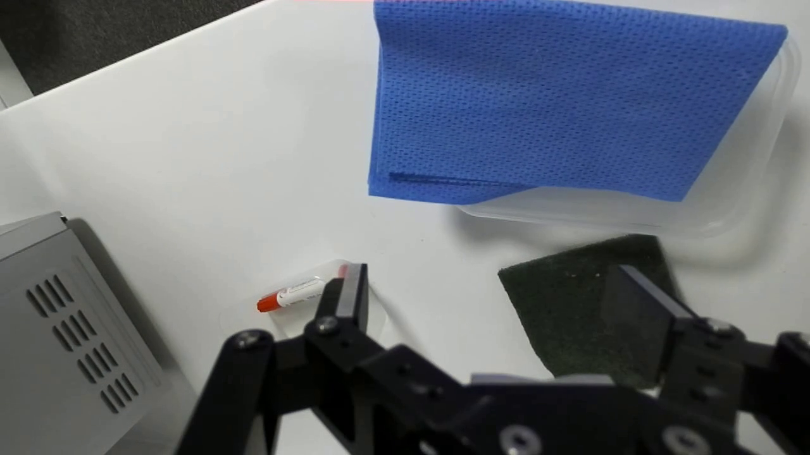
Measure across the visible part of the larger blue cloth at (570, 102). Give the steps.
Real size ~ 19.1 cm
Opposite edges: (376, 102), (745, 102)
Size in pixels = 745 - 376 = 369 px
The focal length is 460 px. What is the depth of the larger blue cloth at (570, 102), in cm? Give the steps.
Distance = focal length * real size / size in pixels = 460 * 19.1 / 369 = 23.8 cm
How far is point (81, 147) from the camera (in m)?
0.51
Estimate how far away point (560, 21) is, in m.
0.22
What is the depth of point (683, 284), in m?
0.34
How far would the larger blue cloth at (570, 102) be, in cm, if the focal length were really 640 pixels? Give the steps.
Distance = focal length * real size / size in pixels = 640 * 19.1 / 369 = 33.1 cm
